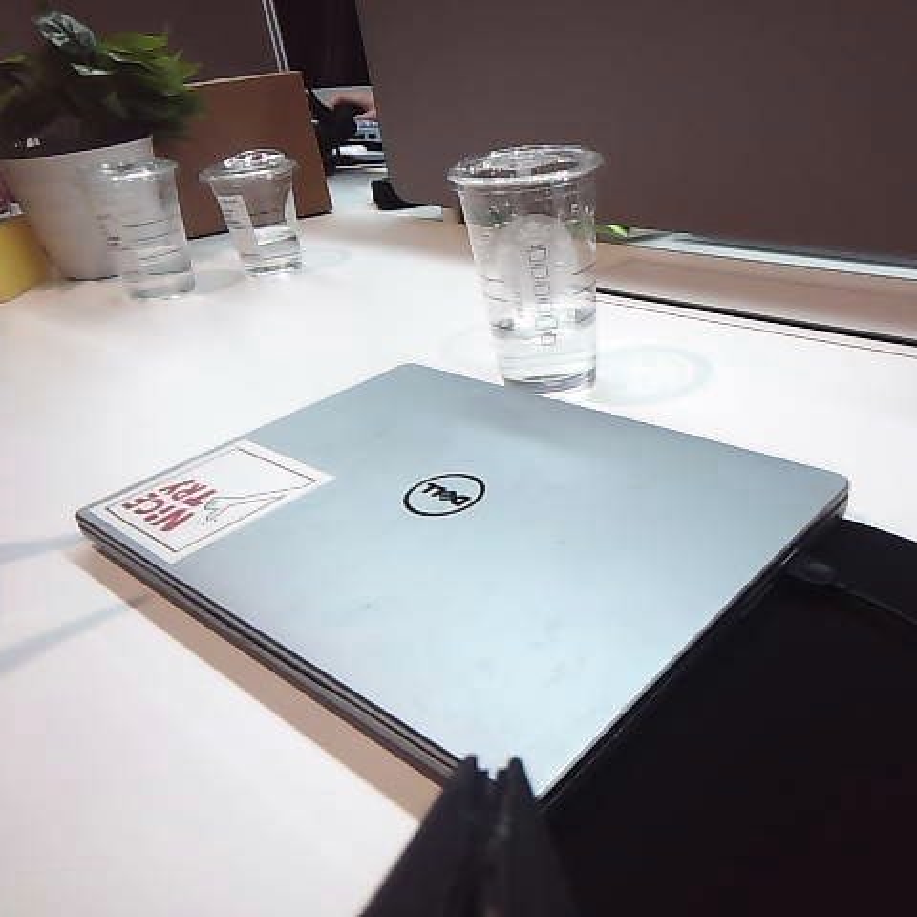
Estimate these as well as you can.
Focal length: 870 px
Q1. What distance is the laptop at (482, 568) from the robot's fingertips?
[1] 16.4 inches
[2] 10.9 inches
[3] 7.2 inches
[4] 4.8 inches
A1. [2] 10.9 inches

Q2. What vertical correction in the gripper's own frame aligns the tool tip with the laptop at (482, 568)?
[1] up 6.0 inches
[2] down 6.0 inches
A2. [2] down 6.0 inches

